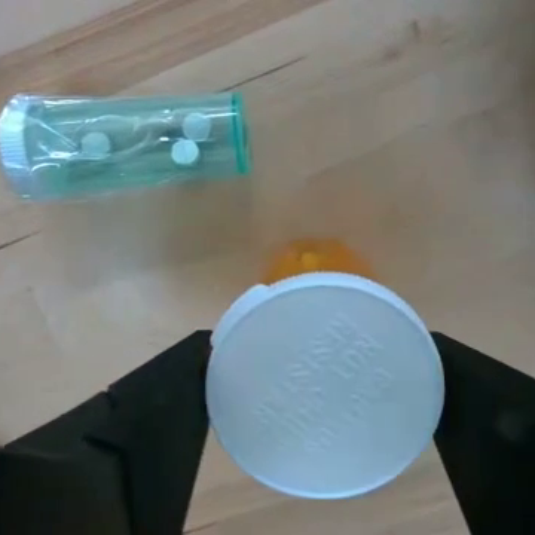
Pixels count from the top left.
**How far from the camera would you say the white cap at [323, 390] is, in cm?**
9.3

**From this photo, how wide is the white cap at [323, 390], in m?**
0.045

